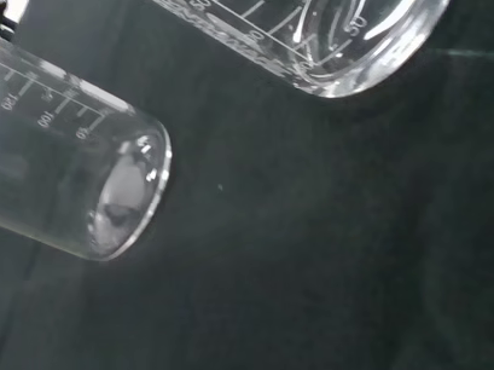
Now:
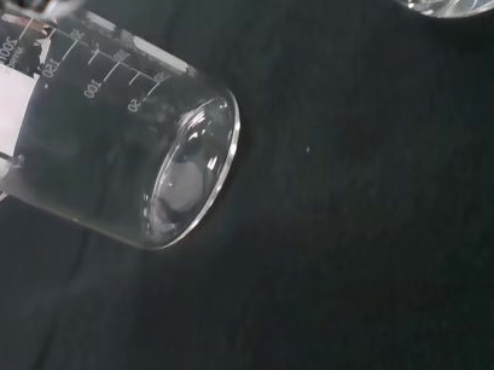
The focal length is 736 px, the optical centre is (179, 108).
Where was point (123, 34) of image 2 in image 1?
[72, 78]
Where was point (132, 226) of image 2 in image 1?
[78, 239]
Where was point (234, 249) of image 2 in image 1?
[161, 264]
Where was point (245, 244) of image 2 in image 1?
[169, 261]
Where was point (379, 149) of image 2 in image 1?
[270, 193]
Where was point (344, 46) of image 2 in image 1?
[252, 101]
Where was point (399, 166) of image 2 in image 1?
[281, 209]
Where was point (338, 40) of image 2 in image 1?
[248, 95]
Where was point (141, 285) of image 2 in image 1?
[86, 289]
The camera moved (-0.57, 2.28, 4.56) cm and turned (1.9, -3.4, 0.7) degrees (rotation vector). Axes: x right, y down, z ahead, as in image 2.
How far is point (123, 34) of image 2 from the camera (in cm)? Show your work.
Match in image 1: (72, 78)
Lens distortion: small
Without the rotation = (72, 78) rotated by (-1.9, 3.4, -0.7) degrees = (116, 104)
Disparity in y = 104 - 34 = 70 px
Pixels from centre = 104 - 108 = -4 px
Depth = (focal length * move down - pixels from centre * move ahead) / disparity = (736 * 2.28 - (-4) * 4.56) / 70 = (1678.08 - (-18.24)) / 70 = 1696.32 / 70 = 24.2 cm
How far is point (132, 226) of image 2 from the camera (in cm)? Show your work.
Match in image 1: (78, 239)
Lens distortion: small
Without the rotation = (78, 239) rotated by (-1.9, 3.4, -0.7) degrees = (123, 264)
Disparity in y = 264 - 226 = 38 px
Pixels from centre = 264 - 108 = 156 px
Depth = (focal length * move down - pixels from centre * move ahead) / disparity = (736 * 2.28 - 156 * 4.56) / 38 = (1678.08 - 711.36) / 38 = 966.72 / 38 = 25.4 cm
